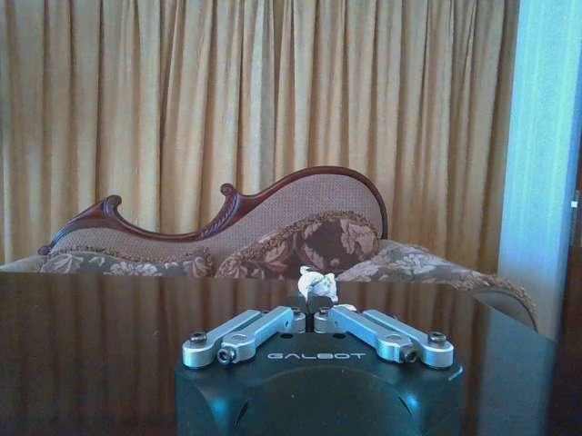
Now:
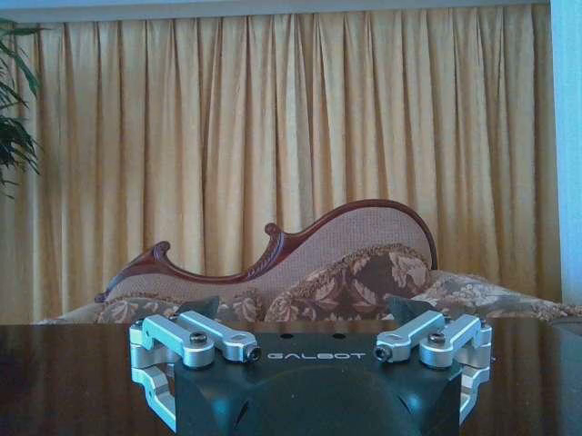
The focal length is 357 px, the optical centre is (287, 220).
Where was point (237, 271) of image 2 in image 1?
[192, 229]
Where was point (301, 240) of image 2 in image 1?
[257, 202]
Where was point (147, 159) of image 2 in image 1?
[101, 107]
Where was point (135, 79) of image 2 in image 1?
[87, 16]
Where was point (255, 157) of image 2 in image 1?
[217, 114]
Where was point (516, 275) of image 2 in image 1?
[462, 248]
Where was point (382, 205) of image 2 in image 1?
[340, 173]
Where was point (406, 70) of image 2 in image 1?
[377, 36]
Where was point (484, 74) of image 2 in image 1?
[452, 48]
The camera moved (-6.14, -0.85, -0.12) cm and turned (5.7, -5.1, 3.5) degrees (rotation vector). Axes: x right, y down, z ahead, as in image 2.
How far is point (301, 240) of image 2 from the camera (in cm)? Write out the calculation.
In image 1: (257, 202)
Lens distortion: small
Without the rotation = (257, 202) rotated by (-5.7, 5.1, -3.5) degrees = (289, 238)
Parallax in x = 289 - 301 = -12 px
Pixels from centre = 289 - 287 = 2 px
Depth = (focal length * move right - pixels from centre * move ahead) / parallax = (357 * (-6.14) - 2 * (-0.12)) / (-12) = (-2191.98 - (-0.24)) / (-12) = -2191.74 / (-12) = 182.6 cm
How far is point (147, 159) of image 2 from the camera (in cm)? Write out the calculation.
In image 1: (101, 107)
Lens distortion: small
Without the rotation = (101, 107) rotated by (-5.7, 5.1, -3.5) degrees = (139, 159)
Parallax in x = 139 - 147 = -8 px, too small to triangulate
Estimated depth ~ 233.7 cm
